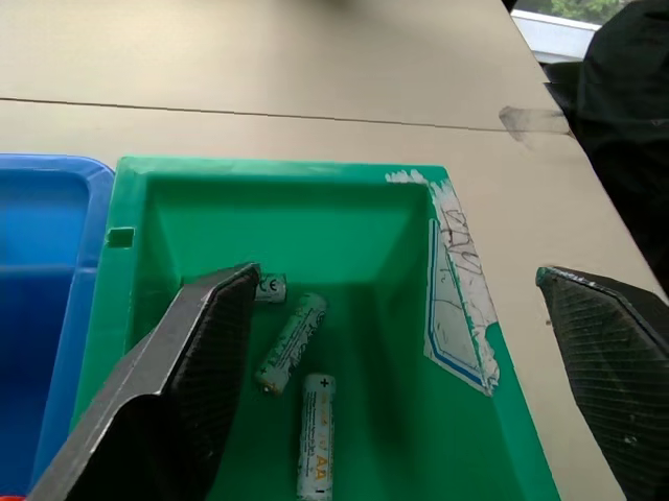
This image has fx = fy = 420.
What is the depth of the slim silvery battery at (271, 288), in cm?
20.3
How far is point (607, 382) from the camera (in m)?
0.07
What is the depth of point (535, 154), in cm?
33.2
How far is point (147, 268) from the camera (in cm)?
14.3
